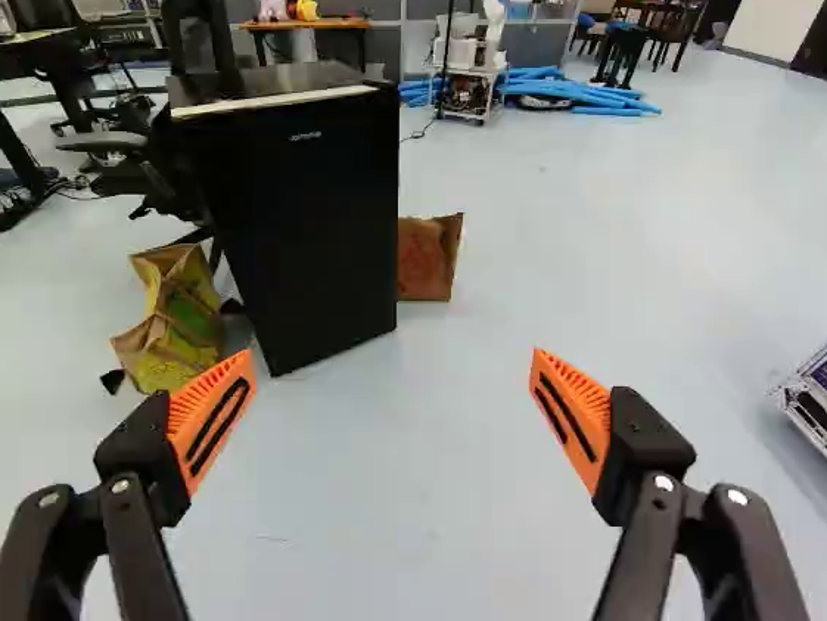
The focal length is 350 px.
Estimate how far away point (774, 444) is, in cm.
97.4
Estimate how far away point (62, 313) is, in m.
1.366
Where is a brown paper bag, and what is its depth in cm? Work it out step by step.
Pixel: (428, 244)
Endpoints: (428, 299), (430, 218)
Size in the image = sqrt((430 - 428)**2 + (299 - 218)**2) = 81 px
Real size ~ 31.5 cm
Depth = focal length * real size / size in the image = 350 * 31.5 / 81 = 136.1 cm
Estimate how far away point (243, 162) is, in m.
0.702
